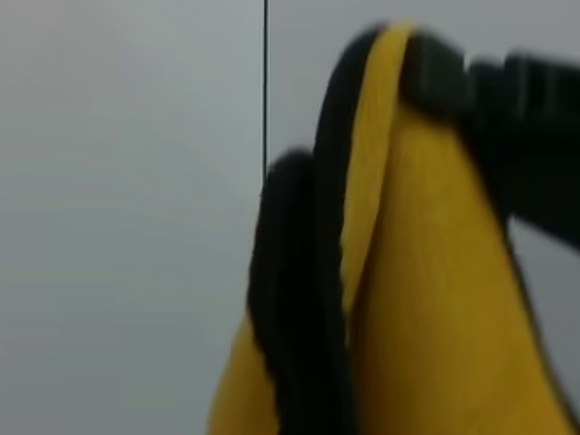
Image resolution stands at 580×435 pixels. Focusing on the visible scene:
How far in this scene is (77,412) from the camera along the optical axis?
23.79 inches

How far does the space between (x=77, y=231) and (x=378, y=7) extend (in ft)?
0.97

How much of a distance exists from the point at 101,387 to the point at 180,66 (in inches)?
8.75

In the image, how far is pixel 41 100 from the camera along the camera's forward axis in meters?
0.59

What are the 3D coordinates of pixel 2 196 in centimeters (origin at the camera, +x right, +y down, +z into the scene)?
(-15.1, -1.1, 56.3)

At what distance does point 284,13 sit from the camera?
2.622 ft

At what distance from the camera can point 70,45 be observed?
0.62 meters

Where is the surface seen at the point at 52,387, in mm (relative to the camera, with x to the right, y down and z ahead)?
(-131, 94, 587)

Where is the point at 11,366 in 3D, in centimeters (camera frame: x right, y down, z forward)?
(-14.7, 7.8, 55.9)

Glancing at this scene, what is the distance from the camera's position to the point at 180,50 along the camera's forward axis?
71.7cm

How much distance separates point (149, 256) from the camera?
678 mm

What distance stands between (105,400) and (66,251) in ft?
0.31

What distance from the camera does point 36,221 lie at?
584 mm

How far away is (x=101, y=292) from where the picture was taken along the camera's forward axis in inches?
24.90

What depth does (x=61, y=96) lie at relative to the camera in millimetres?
610
